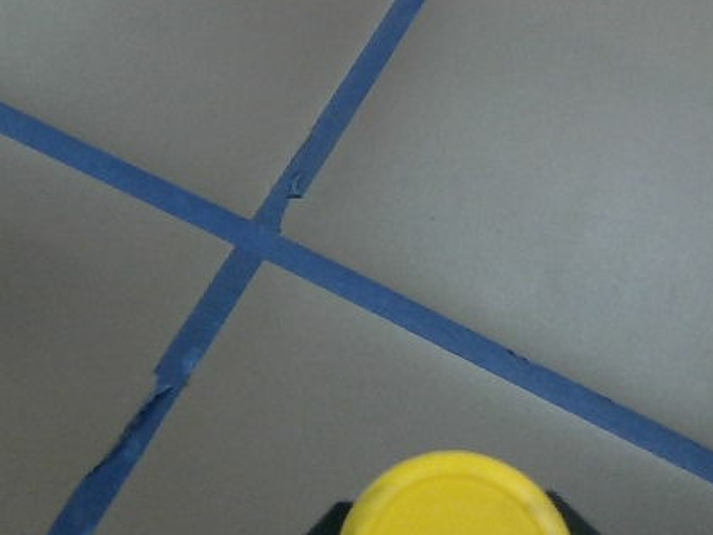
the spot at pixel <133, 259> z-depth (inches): 9.5
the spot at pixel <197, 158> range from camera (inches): 10.2
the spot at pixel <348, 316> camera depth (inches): 9.6
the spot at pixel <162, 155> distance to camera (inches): 10.1
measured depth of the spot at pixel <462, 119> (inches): 11.0
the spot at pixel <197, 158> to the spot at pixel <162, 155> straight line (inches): 0.4
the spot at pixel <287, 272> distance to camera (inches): 9.7
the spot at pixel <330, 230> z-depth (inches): 10.0
